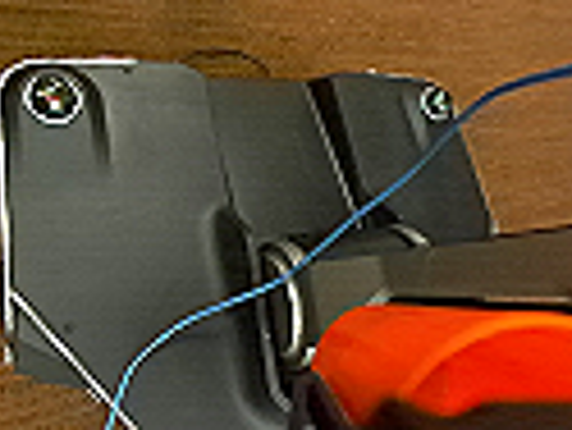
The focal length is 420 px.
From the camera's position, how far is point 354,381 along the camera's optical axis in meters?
0.13

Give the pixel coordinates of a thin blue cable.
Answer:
[409,176]

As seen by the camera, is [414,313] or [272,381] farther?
[272,381]

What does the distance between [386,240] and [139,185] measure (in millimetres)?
267

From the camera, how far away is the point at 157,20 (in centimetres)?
69.7

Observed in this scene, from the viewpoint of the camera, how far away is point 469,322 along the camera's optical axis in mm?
131

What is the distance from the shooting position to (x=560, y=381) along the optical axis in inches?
6.58

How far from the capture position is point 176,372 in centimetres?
38.9

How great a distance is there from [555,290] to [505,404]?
118 mm

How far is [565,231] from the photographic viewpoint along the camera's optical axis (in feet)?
0.70

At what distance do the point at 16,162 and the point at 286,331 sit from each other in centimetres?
31.0

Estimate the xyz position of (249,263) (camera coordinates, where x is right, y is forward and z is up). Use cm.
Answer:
(-3.7, 41.2, -4.8)

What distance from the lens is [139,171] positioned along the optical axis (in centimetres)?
44.0

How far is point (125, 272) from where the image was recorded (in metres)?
0.40

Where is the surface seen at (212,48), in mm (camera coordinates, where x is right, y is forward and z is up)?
(-122, 680, 277)

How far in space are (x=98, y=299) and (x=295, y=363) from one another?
196 mm

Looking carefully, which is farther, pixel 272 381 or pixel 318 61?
pixel 318 61

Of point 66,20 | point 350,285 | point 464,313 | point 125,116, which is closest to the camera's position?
point 464,313
